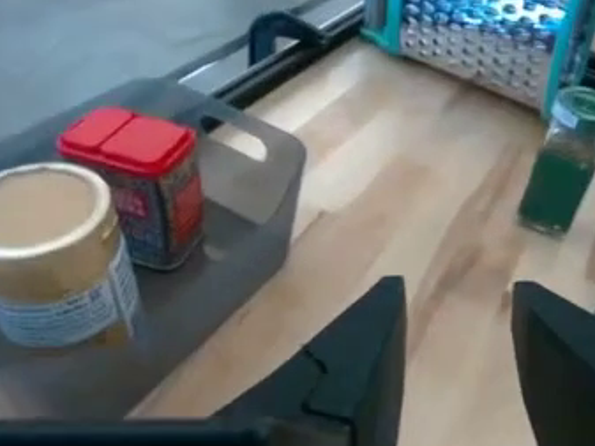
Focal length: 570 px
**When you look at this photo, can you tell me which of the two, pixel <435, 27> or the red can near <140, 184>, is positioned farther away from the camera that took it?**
When pixel <435, 27> and the red can near <140, 184> are compared by camera distance, the farther is pixel <435, 27>.

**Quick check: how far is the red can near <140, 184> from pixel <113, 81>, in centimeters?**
Taking depth into account, the red can near <140, 184> and pixel <113, 81> are 196.2 cm apart.

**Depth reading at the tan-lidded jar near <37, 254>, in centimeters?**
The distance from the camera to the tan-lidded jar near <37, 254> is 24.0 cm.

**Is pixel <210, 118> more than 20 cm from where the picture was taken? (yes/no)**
Yes.

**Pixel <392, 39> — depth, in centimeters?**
The range from the camera to pixel <392, 39> is 59.2 cm.

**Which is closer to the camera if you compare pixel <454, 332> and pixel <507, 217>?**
Between pixel <454, 332> and pixel <507, 217>, the one more in the foreground is pixel <454, 332>.

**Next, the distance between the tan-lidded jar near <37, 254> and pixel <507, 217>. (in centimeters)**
Pixel <507, 217> lies at a distance from the tan-lidded jar near <37, 254> of about 32.2 cm.

